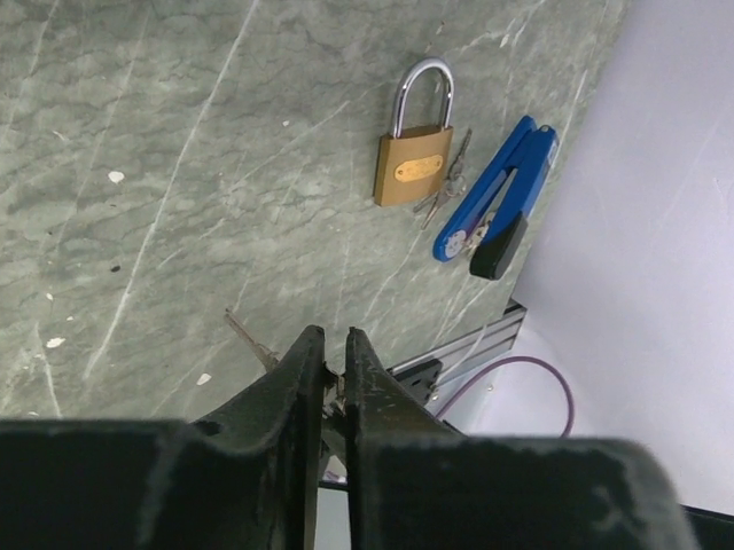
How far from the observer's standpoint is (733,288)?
0.517 meters

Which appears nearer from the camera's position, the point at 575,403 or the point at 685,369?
the point at 685,369

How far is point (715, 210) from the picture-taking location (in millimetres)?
516

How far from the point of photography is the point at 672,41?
0.516m

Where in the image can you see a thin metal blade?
(248, 336)

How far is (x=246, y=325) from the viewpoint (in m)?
0.345

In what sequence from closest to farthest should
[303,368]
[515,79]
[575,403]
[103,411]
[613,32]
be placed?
[303,368]
[103,411]
[515,79]
[613,32]
[575,403]

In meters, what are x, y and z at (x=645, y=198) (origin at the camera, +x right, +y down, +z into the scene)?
(0.315, -0.086, 0.563)

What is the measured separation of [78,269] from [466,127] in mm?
300

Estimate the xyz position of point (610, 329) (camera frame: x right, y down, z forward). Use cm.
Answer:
(30.3, 6.8, 61.9)

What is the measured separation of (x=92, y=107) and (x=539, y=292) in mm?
598

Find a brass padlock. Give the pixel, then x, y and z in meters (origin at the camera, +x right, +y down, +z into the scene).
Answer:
(412,170), at (0.032, -0.075, 0.356)

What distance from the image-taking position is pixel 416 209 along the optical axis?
411 mm

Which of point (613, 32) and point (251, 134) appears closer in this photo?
point (251, 134)

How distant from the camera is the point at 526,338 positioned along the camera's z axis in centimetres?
71.0

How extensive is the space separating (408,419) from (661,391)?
62.3 cm

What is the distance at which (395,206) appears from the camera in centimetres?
39.2

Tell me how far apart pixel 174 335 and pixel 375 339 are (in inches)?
8.28

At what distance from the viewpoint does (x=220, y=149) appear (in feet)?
0.872
